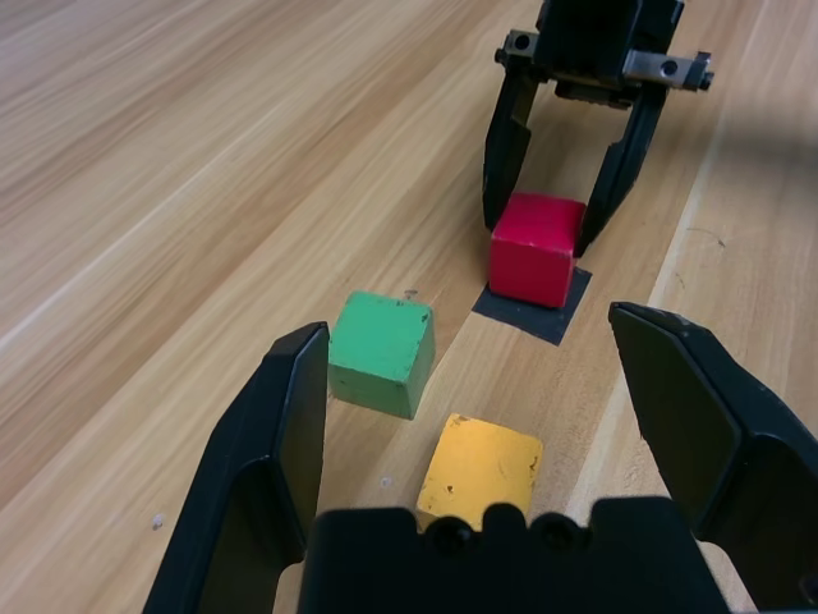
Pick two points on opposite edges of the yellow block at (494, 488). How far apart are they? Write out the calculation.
Physical size ≈ 3.9 cm
Opposite edges: (428, 465), (531, 501)
Size in pixels = √((531 − 428)² + (501 − 465)²) = 109 px
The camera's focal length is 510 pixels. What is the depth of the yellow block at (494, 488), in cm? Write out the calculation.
Depth = focal length × physical size ÷ size in pixels = 510 × 3.9 ÷ 109 = 18.2 cm
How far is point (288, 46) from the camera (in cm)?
45.5
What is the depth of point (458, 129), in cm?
37.0
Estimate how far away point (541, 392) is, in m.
0.245
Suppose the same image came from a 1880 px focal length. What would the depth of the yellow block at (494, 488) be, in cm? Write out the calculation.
Depth = focal length × physical size ÷ size in pixels = 1880 × 3.9 ÷ 109 = 67.3 cm
